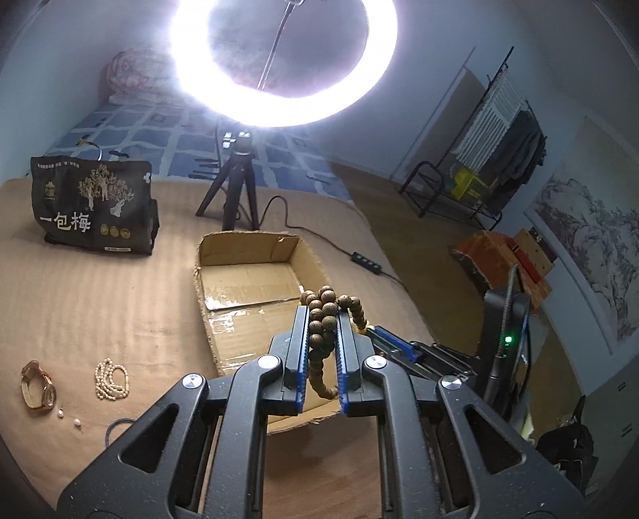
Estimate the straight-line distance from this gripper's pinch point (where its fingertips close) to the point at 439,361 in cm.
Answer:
13.8

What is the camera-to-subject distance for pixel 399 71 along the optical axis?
1349 mm

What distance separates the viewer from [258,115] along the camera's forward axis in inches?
10.37

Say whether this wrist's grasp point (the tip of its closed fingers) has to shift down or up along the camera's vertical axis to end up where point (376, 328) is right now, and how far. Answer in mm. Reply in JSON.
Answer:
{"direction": "down", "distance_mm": 42}

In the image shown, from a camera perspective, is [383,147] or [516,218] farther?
[516,218]

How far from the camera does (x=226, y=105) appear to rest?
0.245 meters

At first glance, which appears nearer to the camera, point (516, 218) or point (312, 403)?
point (312, 403)

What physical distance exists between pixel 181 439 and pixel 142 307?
0.964 ft

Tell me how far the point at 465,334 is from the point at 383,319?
3.053 ft

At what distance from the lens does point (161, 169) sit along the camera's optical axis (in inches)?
18.49

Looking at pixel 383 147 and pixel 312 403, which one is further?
pixel 383 147

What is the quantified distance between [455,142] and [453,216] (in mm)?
946

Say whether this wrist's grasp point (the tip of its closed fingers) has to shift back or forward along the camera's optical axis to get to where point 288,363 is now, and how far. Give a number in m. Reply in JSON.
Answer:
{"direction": "back", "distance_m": 0.055}

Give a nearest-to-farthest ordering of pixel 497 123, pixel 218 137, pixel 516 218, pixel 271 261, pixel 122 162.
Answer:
pixel 122 162 < pixel 271 261 < pixel 218 137 < pixel 497 123 < pixel 516 218

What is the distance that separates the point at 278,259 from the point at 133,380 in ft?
0.964

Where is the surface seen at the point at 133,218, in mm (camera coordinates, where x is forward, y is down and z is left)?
(260, -45, 253)

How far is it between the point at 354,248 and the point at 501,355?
449 millimetres

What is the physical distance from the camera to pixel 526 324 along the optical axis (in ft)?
0.319

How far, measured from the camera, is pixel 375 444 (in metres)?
0.251

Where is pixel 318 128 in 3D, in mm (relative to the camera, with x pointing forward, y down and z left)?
(1589, -871, 13)

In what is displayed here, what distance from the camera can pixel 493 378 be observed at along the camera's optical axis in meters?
0.103

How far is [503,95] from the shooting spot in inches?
47.22

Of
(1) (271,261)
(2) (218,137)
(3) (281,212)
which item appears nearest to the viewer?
(1) (271,261)

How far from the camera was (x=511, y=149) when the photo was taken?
153.3 centimetres

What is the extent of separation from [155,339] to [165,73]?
3.211ft

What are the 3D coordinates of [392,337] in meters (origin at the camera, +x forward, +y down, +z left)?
(0.220, 0.082, -0.069)

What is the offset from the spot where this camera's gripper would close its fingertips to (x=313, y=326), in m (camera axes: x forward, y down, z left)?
(-0.024, -0.001, 0.003)
